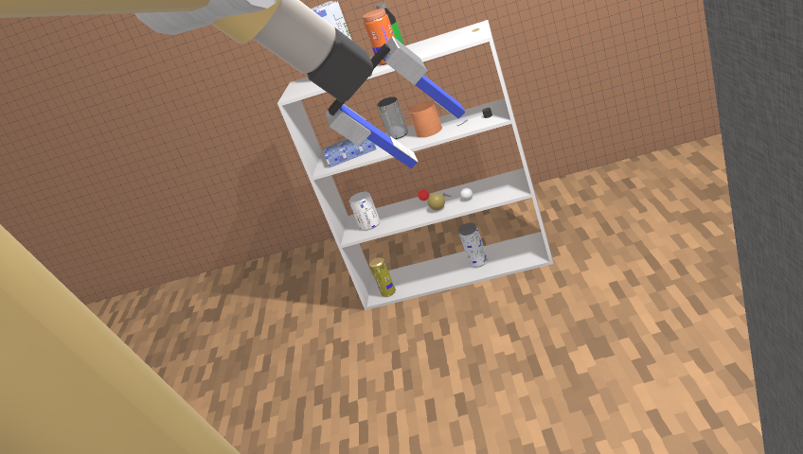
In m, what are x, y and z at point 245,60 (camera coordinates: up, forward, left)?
(0.625, 2.748, 0.582)

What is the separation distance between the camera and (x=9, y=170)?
301.9cm

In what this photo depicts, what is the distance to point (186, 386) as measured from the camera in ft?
8.092

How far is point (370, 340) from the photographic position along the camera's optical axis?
7.705 ft

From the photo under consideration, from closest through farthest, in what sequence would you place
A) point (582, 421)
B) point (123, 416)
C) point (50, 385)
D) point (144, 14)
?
point (50, 385)
point (123, 416)
point (144, 14)
point (582, 421)

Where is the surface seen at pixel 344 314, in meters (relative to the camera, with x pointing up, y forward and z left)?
(-0.302, 2.538, 0.198)

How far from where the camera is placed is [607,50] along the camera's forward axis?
2664mm

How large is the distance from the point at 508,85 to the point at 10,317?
2.551 meters

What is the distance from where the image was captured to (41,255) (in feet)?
10.537

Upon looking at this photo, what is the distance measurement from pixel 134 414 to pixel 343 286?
2.337 m

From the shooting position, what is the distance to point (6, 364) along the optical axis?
324mm

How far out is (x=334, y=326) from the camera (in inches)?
98.02

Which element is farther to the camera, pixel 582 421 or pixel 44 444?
pixel 582 421

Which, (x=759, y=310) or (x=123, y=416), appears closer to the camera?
(x=123, y=416)

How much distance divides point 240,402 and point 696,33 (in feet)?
6.596

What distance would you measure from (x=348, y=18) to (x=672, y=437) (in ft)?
5.831

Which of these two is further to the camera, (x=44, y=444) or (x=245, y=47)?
(x=245, y=47)

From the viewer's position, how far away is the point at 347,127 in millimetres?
822

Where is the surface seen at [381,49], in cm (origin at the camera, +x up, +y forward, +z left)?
(19.2, 79.4, 2.2)

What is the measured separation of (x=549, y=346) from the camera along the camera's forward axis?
2045mm

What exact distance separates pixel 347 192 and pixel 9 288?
2.671 m

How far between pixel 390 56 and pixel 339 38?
58mm

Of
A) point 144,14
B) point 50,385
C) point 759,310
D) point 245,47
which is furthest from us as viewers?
point 245,47
